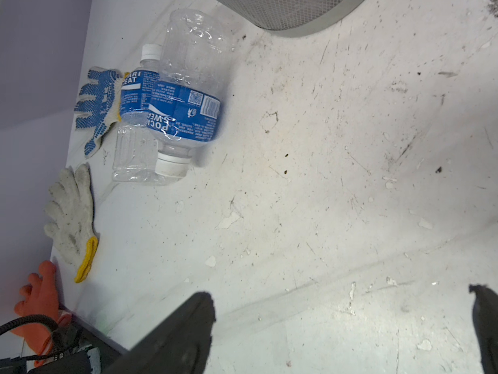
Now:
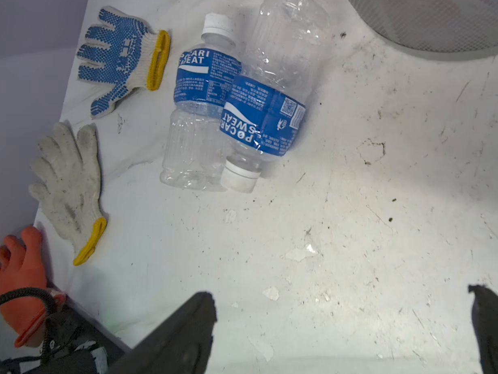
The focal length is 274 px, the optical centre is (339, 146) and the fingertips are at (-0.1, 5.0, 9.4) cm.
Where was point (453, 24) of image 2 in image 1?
[285, 1]
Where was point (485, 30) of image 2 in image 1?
out of view
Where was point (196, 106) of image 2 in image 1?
[134, 116]
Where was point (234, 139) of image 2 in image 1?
[157, 131]
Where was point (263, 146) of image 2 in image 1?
[179, 132]
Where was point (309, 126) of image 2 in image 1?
[227, 115]
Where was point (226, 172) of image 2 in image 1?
[158, 162]
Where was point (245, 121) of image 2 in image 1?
[160, 114]
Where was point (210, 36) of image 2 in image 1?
[147, 62]
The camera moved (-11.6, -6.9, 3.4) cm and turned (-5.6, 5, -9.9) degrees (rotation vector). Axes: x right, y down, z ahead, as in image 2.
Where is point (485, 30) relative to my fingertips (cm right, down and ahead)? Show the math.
Same point in image 1: out of view, so can't triangulate
Estimated depth ≈ 16.9 cm
Right of the camera ≈ 9.0 cm
Down from the camera ≈ -6.7 cm
Offset = (right, down, depth) − fingertips = (9.0, -6.7, 16.9) − (-0.1, 5.0, 9.4) = (9.1, -11.7, 7.5) cm
Would the fingertips close on that exact spot? no
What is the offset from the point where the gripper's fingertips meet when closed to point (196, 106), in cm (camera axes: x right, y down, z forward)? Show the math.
Same point in image 1: (134, 116)
Lens distortion: small
Without the rotation = (134, 116) rotated by (5.6, -5, 9.9) degrees = (100, 45)
Shift in x = 100 − 196 = -96 px
Pixels from centre = 100 − 339 = -239 px
Depth = (focal length × move right − pixels from centre × move ahead) ÷ shift = (274 × (-11.6) − (-239) × 3.4) ÷ (-96) = (-3178.4 − (-812.6)) ÷ (-96) = -2365.8 ÷ (-96) = 24.6 cm
Right of the camera ≈ -12.8 cm
Down from the camera ≈ -3.4 cm
Offset = (right, down, depth) − fingertips = (-12.8, -3.4, 24.6) − (-0.1, 5.0, 9.4) = (-12.7, -8.4, 15.2) cm
Would the fingertips close on that exact spot? no
